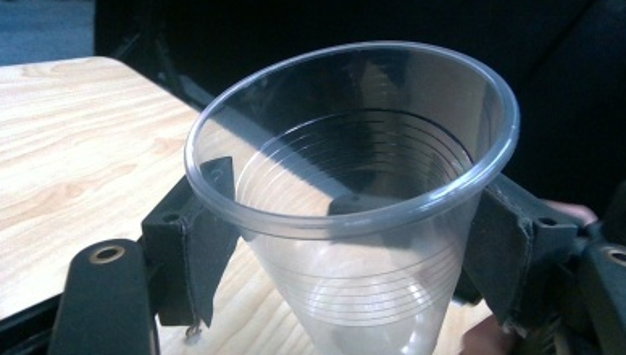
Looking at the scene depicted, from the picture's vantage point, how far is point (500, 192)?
0.272 ft

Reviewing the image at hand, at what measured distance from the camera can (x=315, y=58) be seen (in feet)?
0.392

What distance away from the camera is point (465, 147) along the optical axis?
9.5cm

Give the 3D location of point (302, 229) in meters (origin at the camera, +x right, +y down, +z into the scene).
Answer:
(-0.002, 0.010, 0.065)

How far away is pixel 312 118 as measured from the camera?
13.1 centimetres

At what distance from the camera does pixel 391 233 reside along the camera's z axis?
0.066 metres

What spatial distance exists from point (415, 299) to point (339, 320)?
0.020 m

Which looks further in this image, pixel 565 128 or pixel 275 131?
pixel 565 128

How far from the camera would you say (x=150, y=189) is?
0.999 ft

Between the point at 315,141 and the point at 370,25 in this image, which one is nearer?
the point at 315,141

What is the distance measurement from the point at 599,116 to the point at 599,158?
96mm

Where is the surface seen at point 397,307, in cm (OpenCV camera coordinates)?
(2.1, 3.2, 8.8)

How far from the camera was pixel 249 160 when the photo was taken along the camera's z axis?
0.113 m

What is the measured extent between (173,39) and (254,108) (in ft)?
4.349

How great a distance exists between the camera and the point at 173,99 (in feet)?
1.420

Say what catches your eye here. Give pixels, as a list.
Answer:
- clear ribbed plastic cup (354,213)

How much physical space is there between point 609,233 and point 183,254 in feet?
0.517

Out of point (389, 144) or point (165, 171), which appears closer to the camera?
point (389, 144)
